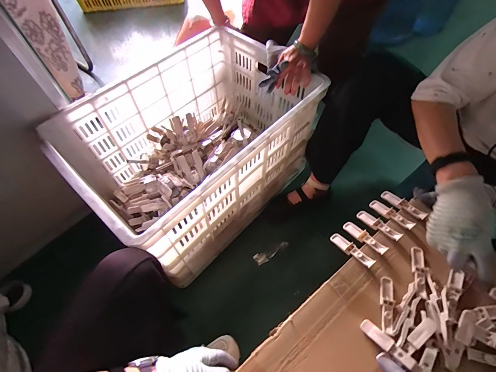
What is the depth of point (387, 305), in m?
0.490
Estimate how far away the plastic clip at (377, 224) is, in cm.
58.5
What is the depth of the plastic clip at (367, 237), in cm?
57.1
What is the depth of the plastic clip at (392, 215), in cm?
60.0
